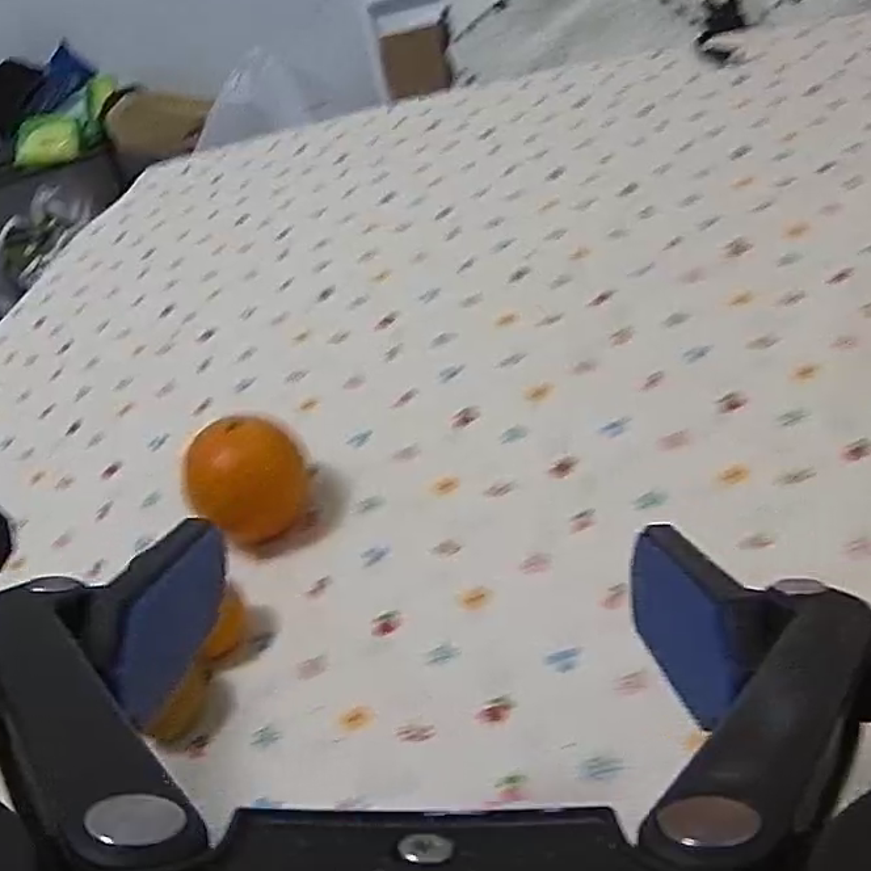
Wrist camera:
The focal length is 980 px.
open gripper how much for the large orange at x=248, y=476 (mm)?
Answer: 39 mm.
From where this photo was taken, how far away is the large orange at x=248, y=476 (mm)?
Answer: 286 mm.
